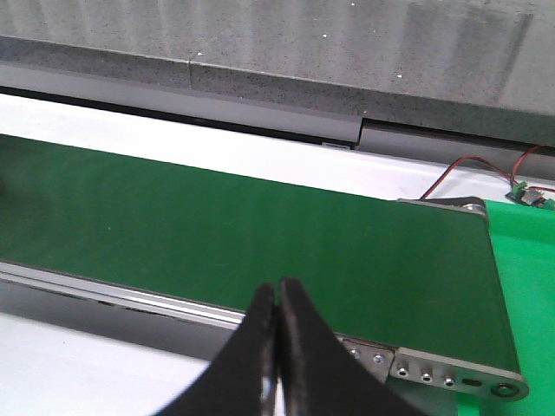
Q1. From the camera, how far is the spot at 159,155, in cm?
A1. 54.8

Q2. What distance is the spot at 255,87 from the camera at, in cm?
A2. 54.4

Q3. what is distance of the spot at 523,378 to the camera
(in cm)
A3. 26.4

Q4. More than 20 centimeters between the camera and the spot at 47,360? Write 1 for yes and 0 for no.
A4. 1

